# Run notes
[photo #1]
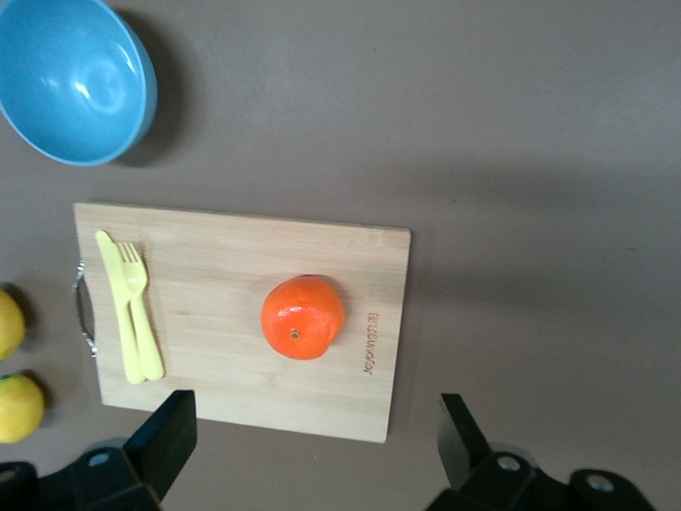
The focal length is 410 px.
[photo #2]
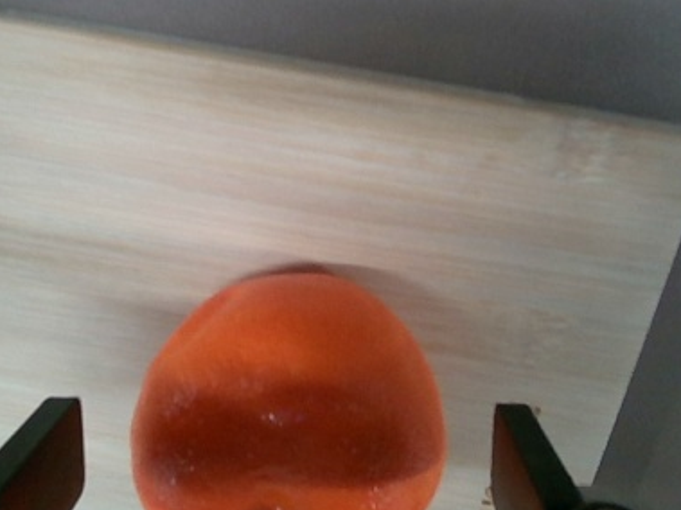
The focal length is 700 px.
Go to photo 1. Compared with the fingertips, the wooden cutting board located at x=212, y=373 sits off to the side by 0.133 metres to the left.
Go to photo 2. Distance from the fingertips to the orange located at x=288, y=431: 0.021 metres.
